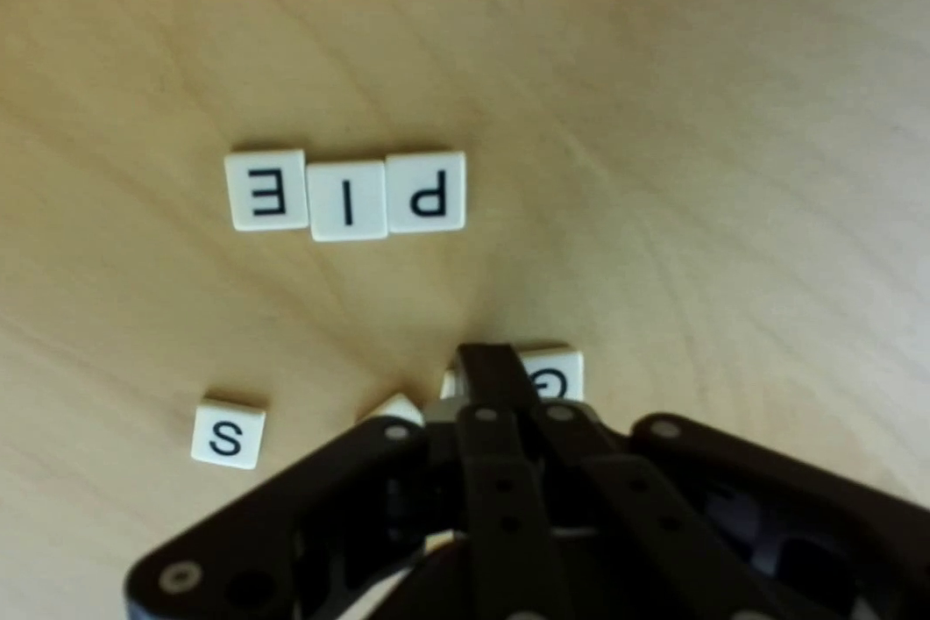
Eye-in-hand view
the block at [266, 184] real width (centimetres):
1.8
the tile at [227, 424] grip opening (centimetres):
1.8
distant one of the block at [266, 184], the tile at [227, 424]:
tile
